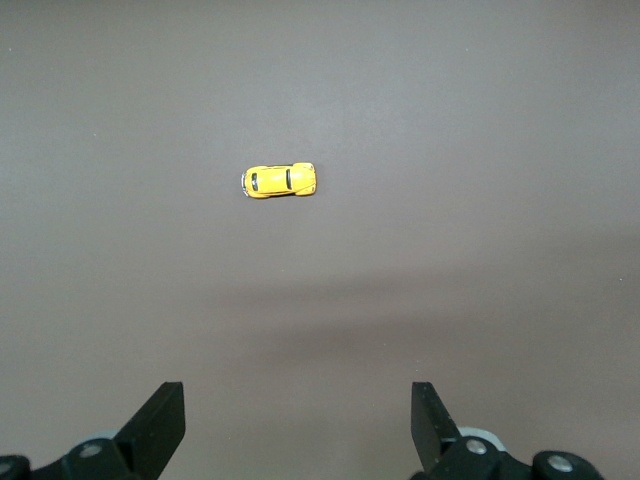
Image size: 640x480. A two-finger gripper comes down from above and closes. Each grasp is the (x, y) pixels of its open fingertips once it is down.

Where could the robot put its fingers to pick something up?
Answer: [[279, 160], [281, 201]]

